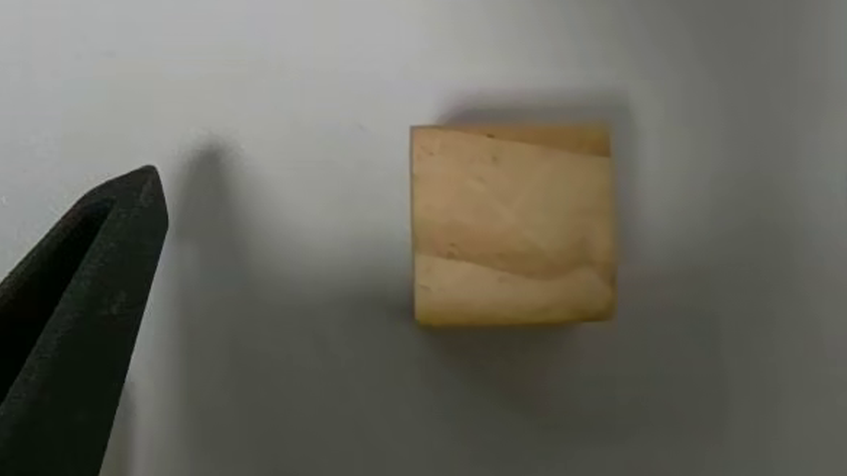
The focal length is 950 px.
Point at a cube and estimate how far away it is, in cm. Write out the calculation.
Location: (514, 225)
Edge pixels: (411, 227), (619, 221)
Size in the image = √((619 − 411)² + (227 − 221)²) = 208 px
Physical size ≈ 2.8 cm
Depth = focal length × physical size / size in the image = 950 × 2.8 / 208 = 12.8 cm
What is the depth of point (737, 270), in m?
0.159
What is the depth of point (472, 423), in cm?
15.0
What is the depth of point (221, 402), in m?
0.144
